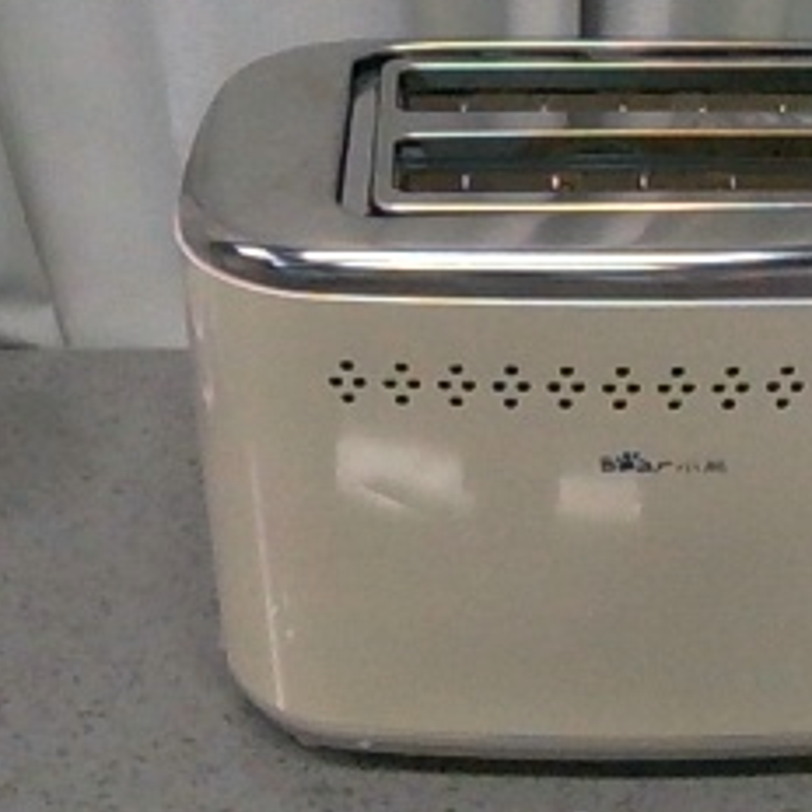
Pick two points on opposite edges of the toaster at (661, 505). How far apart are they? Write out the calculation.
Real size ≈ 21.7 cm
Endpoints: (661, 43), (661, 757)
Size in the image = 757 - 43 = 714 px
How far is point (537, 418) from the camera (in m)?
0.34
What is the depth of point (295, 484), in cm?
35.7
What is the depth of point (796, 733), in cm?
40.2
